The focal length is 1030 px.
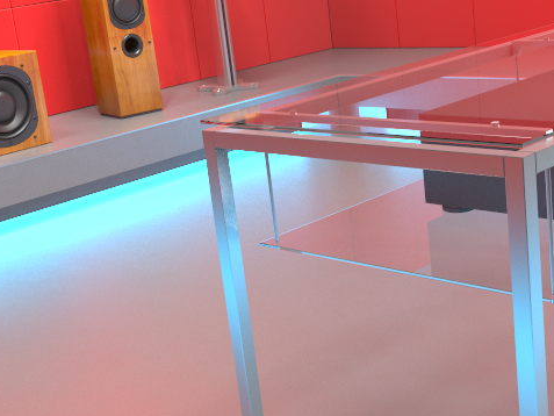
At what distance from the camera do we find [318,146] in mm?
1349

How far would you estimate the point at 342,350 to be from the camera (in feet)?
7.77

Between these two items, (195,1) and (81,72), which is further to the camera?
(195,1)

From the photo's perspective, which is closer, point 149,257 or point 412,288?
point 412,288

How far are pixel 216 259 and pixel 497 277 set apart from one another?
1.88 metres

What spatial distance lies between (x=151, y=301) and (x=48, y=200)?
4.53 feet

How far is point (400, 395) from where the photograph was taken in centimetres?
211

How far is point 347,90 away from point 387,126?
1.08ft

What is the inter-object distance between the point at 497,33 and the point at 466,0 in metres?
0.24

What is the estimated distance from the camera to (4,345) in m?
2.66

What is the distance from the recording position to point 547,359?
86.2 inches

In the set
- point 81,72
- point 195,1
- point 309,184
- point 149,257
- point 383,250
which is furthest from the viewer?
point 195,1

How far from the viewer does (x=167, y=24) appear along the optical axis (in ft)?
16.8

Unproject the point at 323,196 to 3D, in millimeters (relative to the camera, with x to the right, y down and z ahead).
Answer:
(168, -40, 3726)

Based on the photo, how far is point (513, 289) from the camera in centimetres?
118

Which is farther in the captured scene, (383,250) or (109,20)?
(109,20)

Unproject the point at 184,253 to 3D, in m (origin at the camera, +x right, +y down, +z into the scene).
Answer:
(-0.29, 0.15, 3.25)

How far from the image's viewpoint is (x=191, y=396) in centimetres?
223

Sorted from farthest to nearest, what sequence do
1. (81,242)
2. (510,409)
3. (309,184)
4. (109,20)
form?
(109,20) → (309,184) → (81,242) → (510,409)

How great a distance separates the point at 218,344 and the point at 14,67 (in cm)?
185

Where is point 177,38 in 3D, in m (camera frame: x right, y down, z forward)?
(-0.50, -0.85, 5.18)

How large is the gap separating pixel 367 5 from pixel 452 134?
4597 millimetres

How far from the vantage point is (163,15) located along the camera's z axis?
510 centimetres
